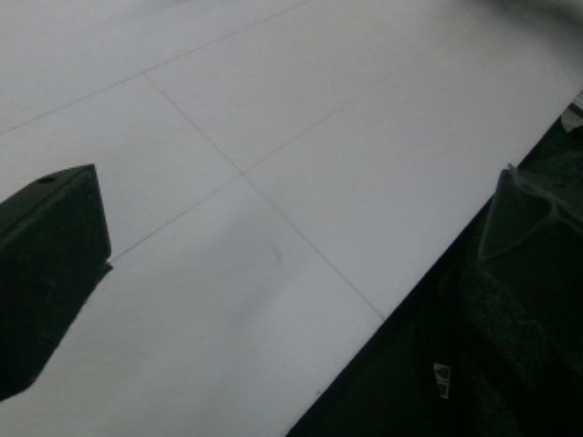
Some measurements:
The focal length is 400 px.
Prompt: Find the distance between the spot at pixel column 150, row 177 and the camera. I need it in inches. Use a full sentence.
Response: From where the picture was taken, the spot at pixel column 150, row 177 is about 8.0 in away.

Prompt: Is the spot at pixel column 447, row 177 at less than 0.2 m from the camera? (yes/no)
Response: no

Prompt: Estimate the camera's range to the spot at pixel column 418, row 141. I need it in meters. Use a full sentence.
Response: In camera coordinates, the spot at pixel column 418, row 141 has a depth of 0.269 m.

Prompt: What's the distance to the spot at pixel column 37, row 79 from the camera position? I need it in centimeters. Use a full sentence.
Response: The spot at pixel column 37, row 79 is at a depth of 21.5 cm.

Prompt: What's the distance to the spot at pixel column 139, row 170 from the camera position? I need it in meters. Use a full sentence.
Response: From the viewpoint of this photo, the spot at pixel column 139, row 170 is 0.204 m away.

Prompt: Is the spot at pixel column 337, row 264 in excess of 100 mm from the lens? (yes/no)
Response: yes

